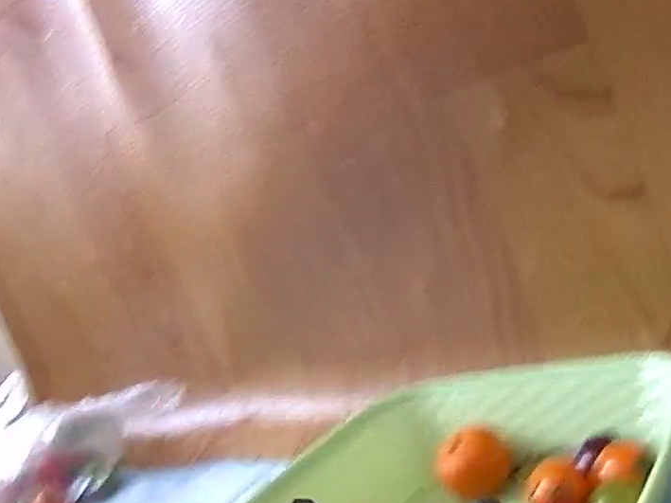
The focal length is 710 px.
- the small orange at <472, 466> how wide
A. 3 centimeters B. 15 centimeters C. 2 centimeters D. 7 centimeters
- A
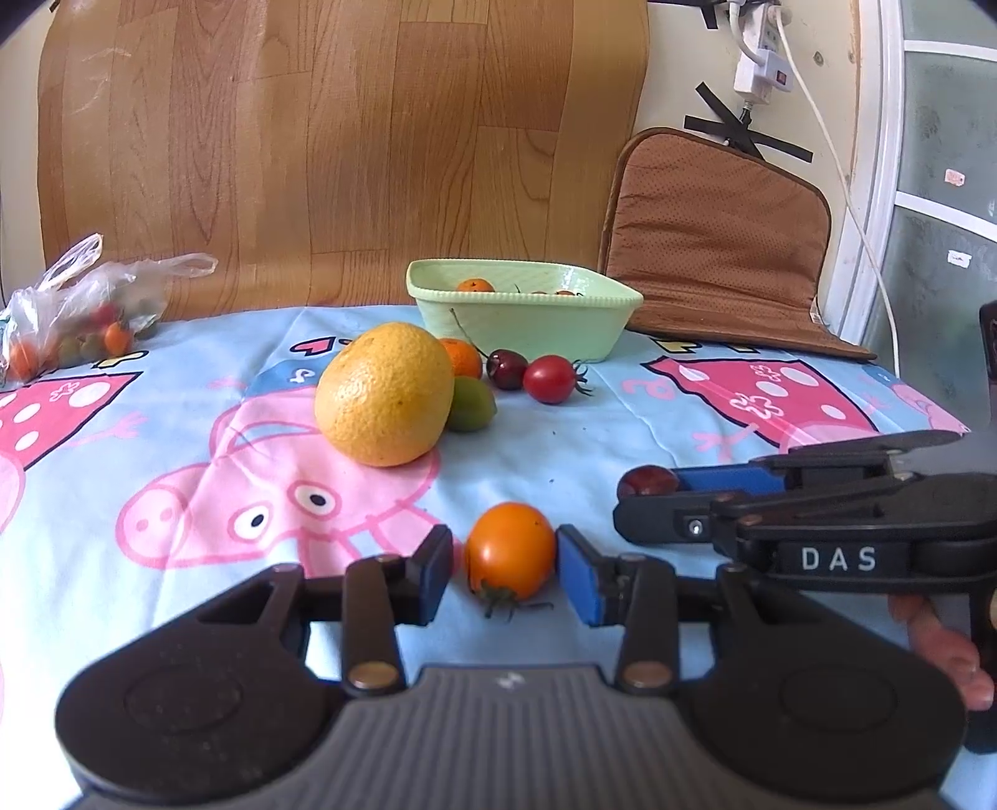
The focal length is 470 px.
- the orange tomato at <510, 549> how wide
A rough figure will do.
- 3 centimeters.
